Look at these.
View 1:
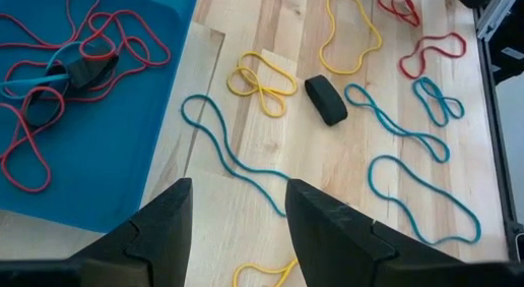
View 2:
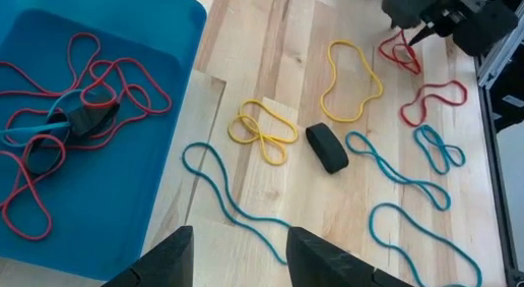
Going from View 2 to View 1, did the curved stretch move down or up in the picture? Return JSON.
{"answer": "up"}

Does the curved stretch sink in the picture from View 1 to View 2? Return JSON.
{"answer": "yes"}

